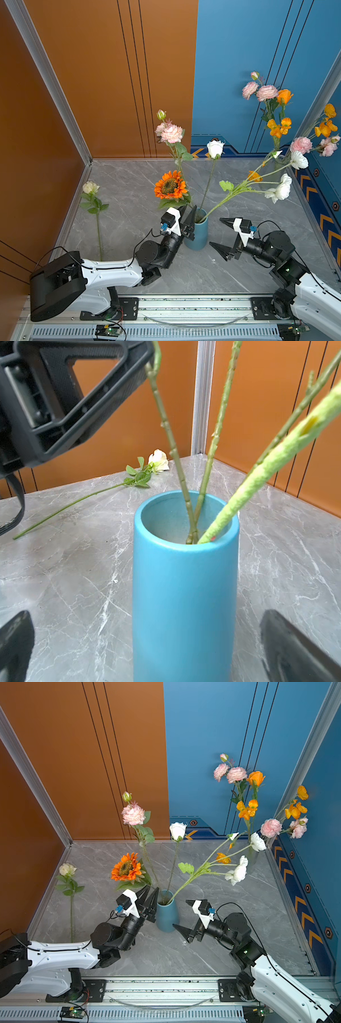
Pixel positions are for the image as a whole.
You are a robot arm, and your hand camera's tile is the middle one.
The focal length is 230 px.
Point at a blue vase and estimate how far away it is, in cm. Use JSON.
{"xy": [184, 593], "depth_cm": 13.8}
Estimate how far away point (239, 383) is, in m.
0.723
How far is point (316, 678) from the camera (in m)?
0.063
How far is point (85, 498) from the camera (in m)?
0.621
